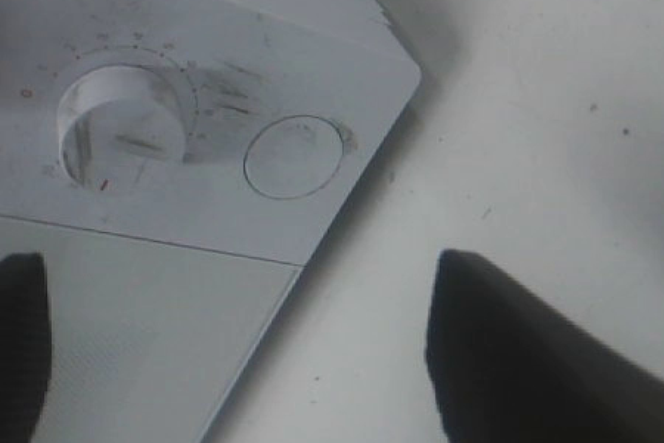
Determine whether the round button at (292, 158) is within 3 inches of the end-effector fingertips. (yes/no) no
